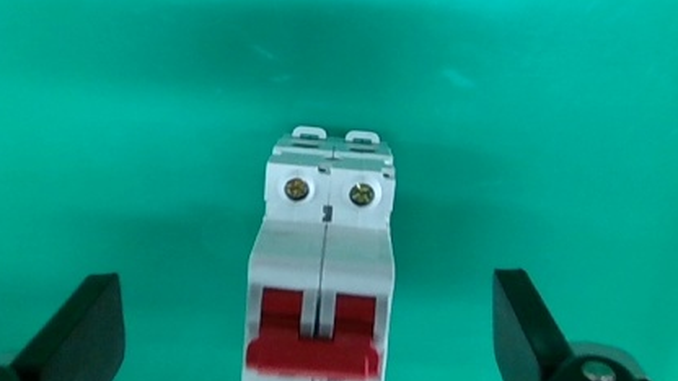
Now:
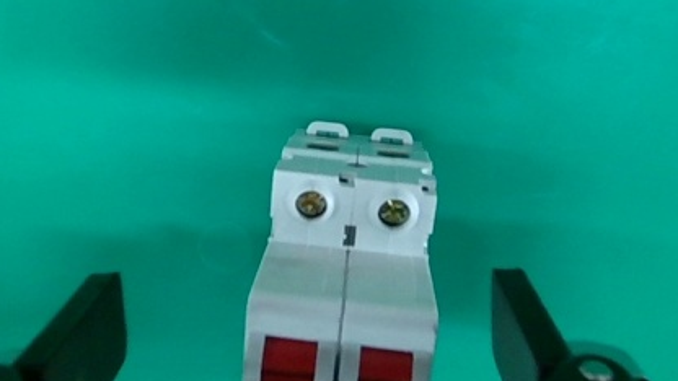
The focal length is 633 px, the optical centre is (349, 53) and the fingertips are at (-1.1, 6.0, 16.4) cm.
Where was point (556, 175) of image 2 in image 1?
[498, 166]
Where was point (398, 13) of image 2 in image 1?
[366, 36]
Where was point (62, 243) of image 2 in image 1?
[90, 229]
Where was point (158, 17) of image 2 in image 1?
[168, 40]
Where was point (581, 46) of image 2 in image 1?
[514, 60]
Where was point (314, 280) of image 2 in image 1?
[299, 245]
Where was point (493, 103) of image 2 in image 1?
[444, 108]
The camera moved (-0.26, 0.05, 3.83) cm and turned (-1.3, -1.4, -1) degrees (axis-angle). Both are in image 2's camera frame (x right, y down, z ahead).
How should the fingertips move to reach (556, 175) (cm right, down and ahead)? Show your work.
Same point in image 1: (498, 166)
Lens distortion: small
Corrected for the turn = (498, 166) rotated by (1.3, 1.4, 1) degrees = (512, 155)
Parallax in x = 512 - 556 = -44 px
Pixels from centre = 512 - 349 = 163 px
Depth = (focal length * move right - pixels from centre * move ahead) / parallax = (633 * (-0.26) - 163 * 3.83) / (-44) = (-164.58 - 624.29) / (-44) = -788.87 / (-44) = 17.9 cm
Right of the camera = (x - centre x) * depth / focal length = (556 - 349) * 17.9 / 633 = 5.9 cm
Down from the camera = (y - centre y) * depth / focal length = (175 - 53) * 17.9 / 633 = 3.4 cm
From the fingertips = (right, down, depth) - fingertips = (5.9, 3.4, 17.9) - (-1.1, 6.0, 16.4) = (7.0, -2.6, 1.5) cm
Between the fingers? no
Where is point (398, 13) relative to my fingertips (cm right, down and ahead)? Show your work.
Same point in image 1: (366, 36)
Lens distortion: small
Corrected for the turn = (366, 36) rotated by (1.3, 1.4, 1) degrees = (382, 22)
Parallax in x = 382 - 398 = -16 px
Pixels from centre = 382 - 349 = 33 px
Depth = (focal length * move right - pixels from centre * move ahead) / parallax = (633 * (-0.26) - 33 * 3.83) / (-16) = (-164.58 - 126.39) / (-16) = -290.97 / (-16) = 18.2 cm
Right of the camera = (x - centre x) * depth / focal length = (398 - 349) * 18.2 / 633 = 1.4 cm
Down from the camera = (y - centre y) * depth / focal length = (13 - 53) * 18.2 / 633 = -1.2 cm
From the fingertips = (right, down, depth) - fingertips = (1.4, -1.2, 18.2) - (-1.1, 6.0, 16.4) = (2.5, -7.2, 1.8) cm
Between the fingers? no
